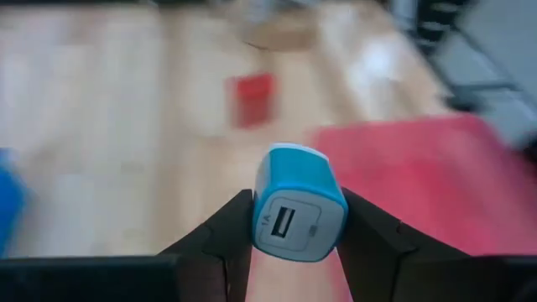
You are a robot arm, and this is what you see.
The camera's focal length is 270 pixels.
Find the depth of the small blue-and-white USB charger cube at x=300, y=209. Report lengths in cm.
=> Looks like 8 cm.
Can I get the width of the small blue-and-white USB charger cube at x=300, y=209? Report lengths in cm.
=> 3 cm
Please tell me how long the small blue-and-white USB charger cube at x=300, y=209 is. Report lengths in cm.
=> Best guess, 4 cm.
